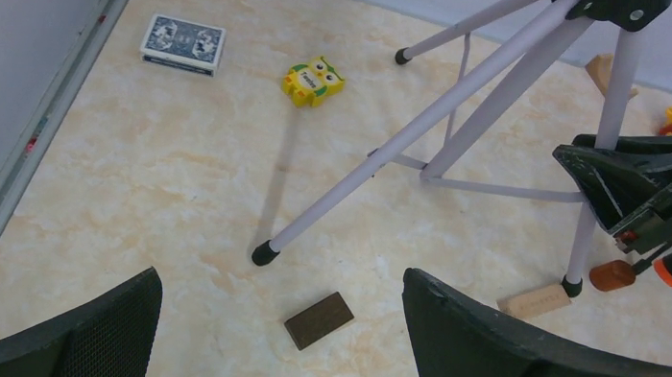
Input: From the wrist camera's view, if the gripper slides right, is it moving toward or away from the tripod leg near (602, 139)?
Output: toward
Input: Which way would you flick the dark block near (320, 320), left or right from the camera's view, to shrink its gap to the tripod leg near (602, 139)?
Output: right
